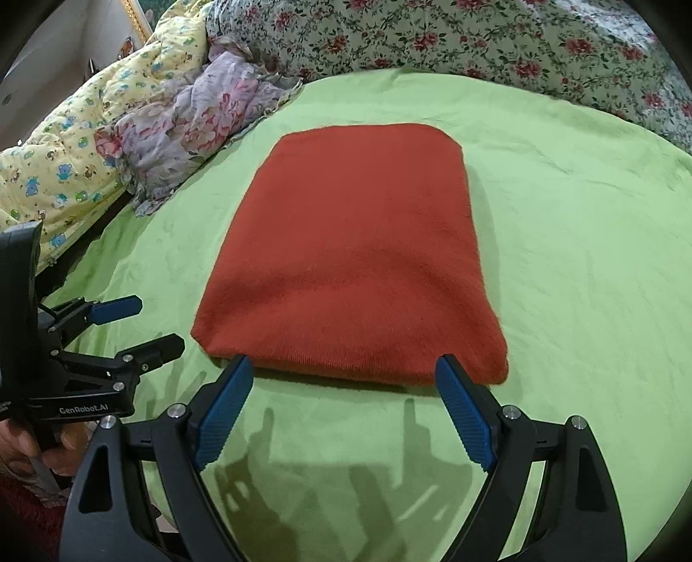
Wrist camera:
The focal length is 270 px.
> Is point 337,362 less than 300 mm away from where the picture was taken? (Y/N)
Y
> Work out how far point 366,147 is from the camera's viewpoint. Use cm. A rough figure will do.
about 26 cm
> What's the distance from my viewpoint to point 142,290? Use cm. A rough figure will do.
about 32 cm
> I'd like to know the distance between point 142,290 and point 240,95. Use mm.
about 418 mm
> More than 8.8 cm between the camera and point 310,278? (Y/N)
Y
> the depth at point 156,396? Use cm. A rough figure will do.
about 22 cm
